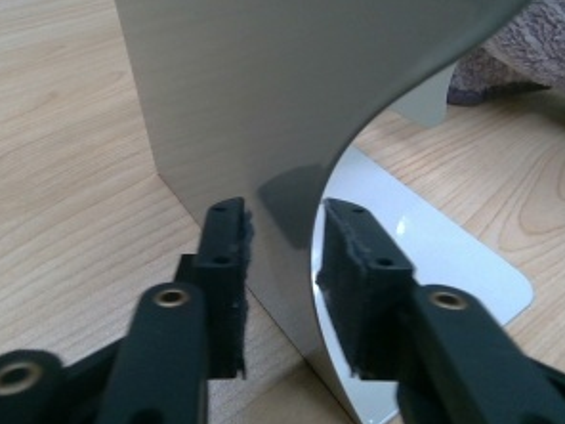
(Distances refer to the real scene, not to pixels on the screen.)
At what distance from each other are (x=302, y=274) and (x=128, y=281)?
8.3 centimetres

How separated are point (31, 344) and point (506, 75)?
25.0 centimetres

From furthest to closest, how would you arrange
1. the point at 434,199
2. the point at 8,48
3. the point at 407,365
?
the point at 8,48
the point at 434,199
the point at 407,365

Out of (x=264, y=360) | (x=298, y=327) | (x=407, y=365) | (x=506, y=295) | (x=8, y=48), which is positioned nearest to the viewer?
(x=407, y=365)

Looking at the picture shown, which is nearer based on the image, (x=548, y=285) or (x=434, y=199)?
(x=548, y=285)

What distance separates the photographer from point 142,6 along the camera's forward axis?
0.114 m

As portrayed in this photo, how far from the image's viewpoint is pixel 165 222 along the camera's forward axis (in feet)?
0.553

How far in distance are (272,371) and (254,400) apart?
1.0 cm

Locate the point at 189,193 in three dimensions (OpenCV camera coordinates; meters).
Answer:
(-0.037, -0.007, 0.162)

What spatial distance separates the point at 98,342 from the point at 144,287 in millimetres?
24

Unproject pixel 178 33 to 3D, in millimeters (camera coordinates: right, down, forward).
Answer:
(-26, -44, 99)

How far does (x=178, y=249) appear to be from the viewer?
0.160 metres

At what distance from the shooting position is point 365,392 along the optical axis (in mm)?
118

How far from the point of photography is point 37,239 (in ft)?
0.522

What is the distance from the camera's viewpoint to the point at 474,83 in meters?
0.232

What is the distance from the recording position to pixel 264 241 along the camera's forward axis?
105 mm

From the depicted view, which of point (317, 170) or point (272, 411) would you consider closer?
point (317, 170)

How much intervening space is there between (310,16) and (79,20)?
1.042 ft

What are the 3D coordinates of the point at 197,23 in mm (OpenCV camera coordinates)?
(-19, -42, 91)

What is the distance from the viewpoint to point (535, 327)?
144mm

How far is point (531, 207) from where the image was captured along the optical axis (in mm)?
183

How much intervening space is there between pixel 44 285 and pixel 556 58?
9.42 inches

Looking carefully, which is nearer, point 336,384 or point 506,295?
point 336,384
